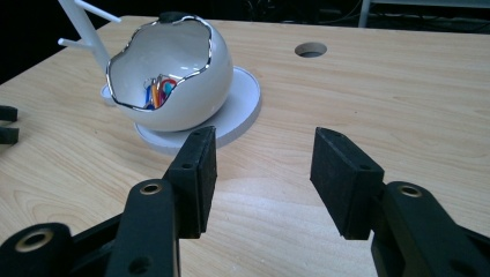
Planning a pinch grasp: is the bowl narrower than the 6.2 centimeters finger gap? Reply YES or NO.

NO

